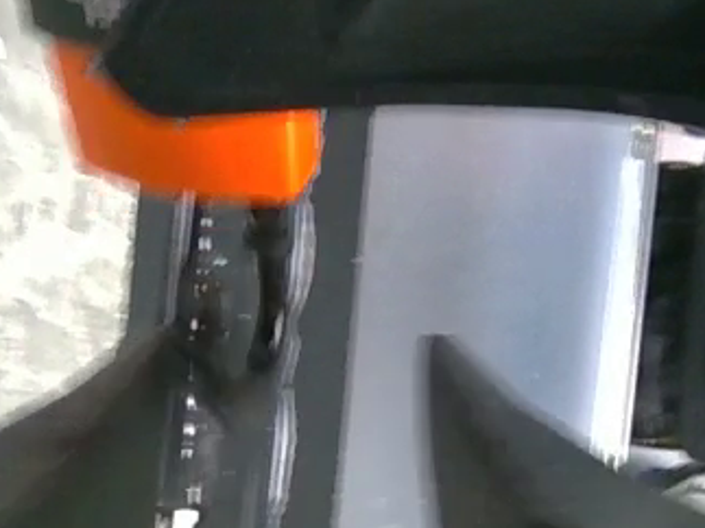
Looking through the camera, pixel (18,182) is about 0.33 metres away.
The camera is separated from pixel (341,507) by 0.51 metres.
A straight line from pixel (437,134) to pixel (490,358) would be 0.18 metres long.
The Euclidean distance from pixel (210,116) to pixel (177,188) measures 0.02 metres.
